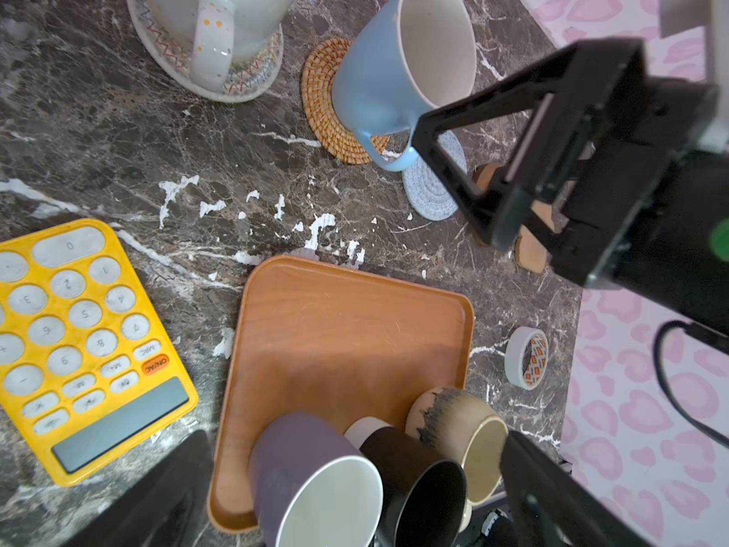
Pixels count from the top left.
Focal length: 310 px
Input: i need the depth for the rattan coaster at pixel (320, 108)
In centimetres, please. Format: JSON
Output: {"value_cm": 28.0}
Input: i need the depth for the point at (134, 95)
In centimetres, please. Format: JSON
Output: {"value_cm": 20.3}
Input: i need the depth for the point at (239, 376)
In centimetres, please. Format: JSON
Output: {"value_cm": 25.3}
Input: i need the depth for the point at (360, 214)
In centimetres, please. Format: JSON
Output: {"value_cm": 31.9}
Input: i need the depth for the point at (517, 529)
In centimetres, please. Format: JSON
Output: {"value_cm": 8.7}
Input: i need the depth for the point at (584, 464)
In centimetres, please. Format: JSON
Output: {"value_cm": 67.3}
